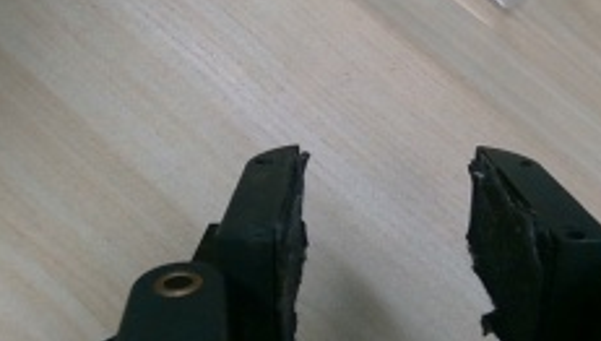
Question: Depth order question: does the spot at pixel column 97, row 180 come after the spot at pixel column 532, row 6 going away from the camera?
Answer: no

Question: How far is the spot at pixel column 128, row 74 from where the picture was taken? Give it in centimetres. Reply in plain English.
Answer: I'd estimate 14.6cm.

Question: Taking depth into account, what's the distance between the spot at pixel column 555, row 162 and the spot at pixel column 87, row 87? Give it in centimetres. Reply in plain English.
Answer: Around 12.6cm, point to point.

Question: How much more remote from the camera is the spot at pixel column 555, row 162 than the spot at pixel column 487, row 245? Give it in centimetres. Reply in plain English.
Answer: The spot at pixel column 555, row 162 sits 6.1cm further back.

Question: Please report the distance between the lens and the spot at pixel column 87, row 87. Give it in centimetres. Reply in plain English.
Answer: The camera is 14.3cm from the spot at pixel column 87, row 87.

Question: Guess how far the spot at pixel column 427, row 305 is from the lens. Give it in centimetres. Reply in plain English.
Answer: Looks like 13.4cm.

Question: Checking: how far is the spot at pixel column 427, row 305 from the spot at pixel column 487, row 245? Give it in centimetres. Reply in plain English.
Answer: Roughly 4.5cm in a straight line.

